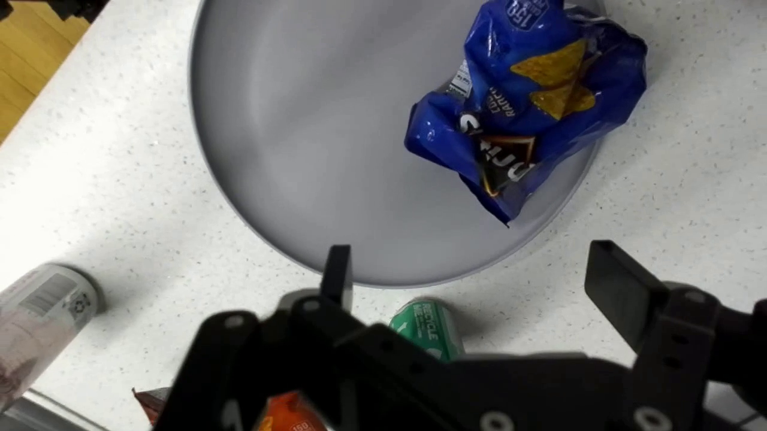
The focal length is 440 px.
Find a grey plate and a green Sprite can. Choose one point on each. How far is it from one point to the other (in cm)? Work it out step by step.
Grey plate: at (313, 72), depth ≈ 28.0 cm
Green Sprite can: at (422, 321), depth ≈ 33.1 cm
Offset in the image plane ≈ 18.7 cm
Depth offset = 33.1 - 28.0 = 5.1 cm
Straight-line distance = sqrt(offset in the image plane^2 + depth offset^2) = sqrt(18.7^2 + 5.1^2) = 19.4 cm
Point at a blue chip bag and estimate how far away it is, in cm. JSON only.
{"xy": [547, 85], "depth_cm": 23.4}
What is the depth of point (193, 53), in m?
0.26
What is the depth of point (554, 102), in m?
0.24
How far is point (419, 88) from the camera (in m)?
0.29
